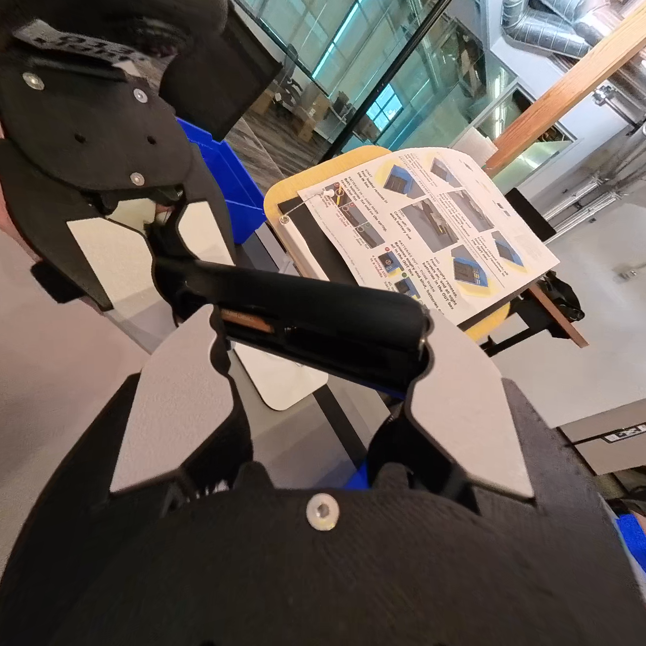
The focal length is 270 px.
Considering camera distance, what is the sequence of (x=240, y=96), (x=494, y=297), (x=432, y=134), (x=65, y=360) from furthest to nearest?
(x=432, y=134)
(x=240, y=96)
(x=494, y=297)
(x=65, y=360)

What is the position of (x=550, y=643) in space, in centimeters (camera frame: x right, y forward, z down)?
(3.1, 3.7, 4.3)

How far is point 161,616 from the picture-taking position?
0.038 m

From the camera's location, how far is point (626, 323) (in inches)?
128.31

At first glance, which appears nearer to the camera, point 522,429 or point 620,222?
point 522,429

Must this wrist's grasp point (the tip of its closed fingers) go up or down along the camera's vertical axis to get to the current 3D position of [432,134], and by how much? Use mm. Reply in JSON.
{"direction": "up", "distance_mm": 2793}

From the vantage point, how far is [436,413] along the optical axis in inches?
2.87

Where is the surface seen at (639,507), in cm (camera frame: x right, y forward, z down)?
(226.2, 193.5, 131.8)

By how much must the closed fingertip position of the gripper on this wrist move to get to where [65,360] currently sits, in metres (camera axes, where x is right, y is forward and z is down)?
(-0.253, 0.123, 0.045)

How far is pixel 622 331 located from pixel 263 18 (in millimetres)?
6569

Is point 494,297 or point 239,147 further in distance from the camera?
point 239,147

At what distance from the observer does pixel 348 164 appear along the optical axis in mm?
427

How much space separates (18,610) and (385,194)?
1.510 ft

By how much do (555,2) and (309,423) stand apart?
154.34 inches

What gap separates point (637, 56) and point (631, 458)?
511.9cm

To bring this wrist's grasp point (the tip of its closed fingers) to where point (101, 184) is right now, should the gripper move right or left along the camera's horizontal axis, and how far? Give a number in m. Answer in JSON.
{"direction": "left", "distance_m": 0.099}

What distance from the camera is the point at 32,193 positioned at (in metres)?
0.109

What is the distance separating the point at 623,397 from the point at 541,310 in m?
3.551

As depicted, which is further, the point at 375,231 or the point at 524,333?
the point at 524,333

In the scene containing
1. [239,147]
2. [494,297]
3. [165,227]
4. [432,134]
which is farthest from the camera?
[432,134]

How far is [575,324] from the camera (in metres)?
3.441

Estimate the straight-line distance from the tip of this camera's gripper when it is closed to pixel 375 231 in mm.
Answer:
275

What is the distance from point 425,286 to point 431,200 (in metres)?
0.150

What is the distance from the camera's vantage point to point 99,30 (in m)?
0.089

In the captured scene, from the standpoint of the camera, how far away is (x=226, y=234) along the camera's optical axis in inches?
6.75

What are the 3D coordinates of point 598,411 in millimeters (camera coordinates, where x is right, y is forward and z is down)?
(3595, 3538, 1153)

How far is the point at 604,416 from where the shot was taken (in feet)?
11.727
